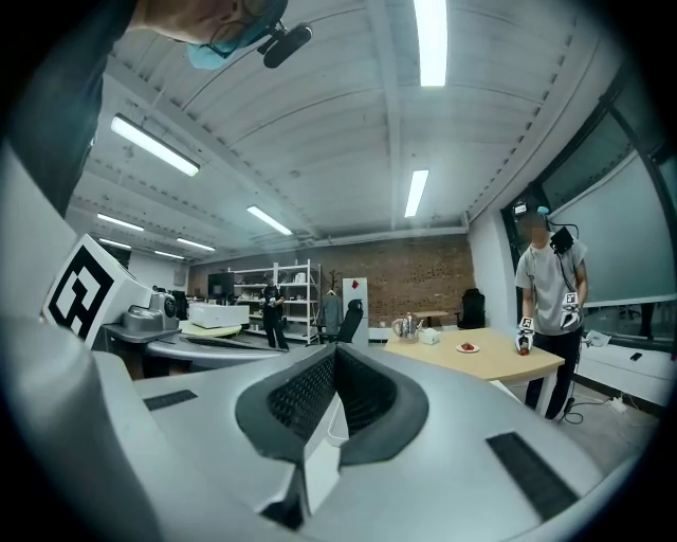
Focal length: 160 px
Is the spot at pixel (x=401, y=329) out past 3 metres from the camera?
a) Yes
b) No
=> b) No
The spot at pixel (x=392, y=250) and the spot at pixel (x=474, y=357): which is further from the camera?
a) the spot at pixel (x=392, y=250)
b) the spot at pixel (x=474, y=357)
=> a) the spot at pixel (x=392, y=250)
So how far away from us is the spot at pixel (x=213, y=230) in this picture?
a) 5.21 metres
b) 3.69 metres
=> b) 3.69 metres
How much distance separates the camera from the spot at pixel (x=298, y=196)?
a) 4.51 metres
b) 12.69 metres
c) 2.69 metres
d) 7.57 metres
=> c) 2.69 metres
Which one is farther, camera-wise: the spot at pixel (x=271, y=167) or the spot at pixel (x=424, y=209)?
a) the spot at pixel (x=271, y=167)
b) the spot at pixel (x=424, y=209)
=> b) the spot at pixel (x=424, y=209)
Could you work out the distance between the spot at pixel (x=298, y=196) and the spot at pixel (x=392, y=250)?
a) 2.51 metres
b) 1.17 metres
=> a) 2.51 metres
